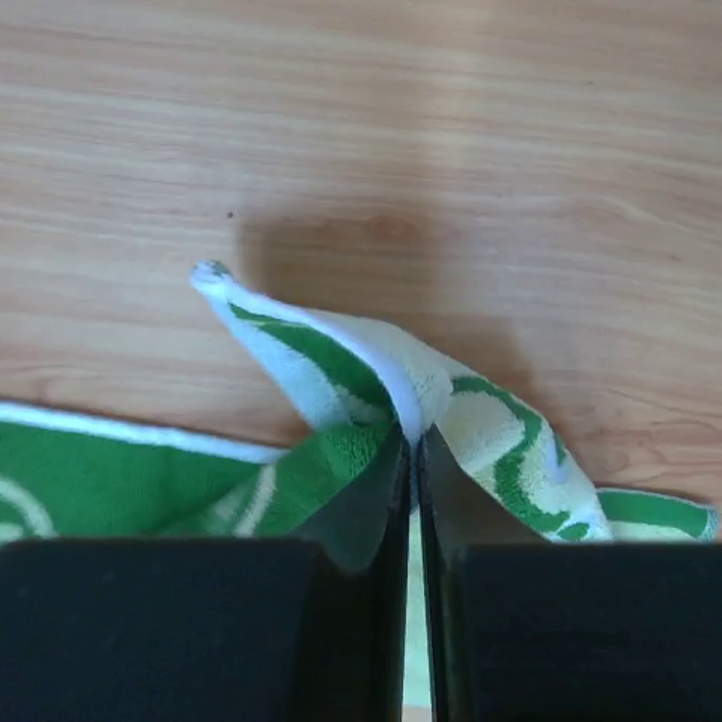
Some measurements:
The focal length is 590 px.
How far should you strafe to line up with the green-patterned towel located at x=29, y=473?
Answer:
I'd say 13.9cm to the left.
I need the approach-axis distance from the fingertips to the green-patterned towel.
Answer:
Something like 2.2cm.
